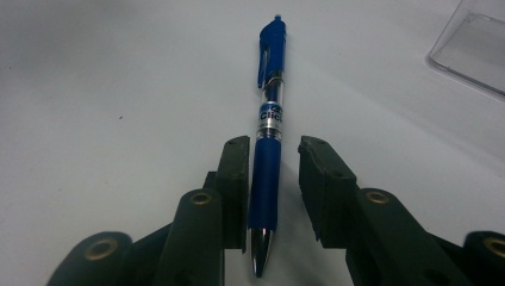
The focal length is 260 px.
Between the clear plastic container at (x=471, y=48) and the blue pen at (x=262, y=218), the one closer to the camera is the blue pen.
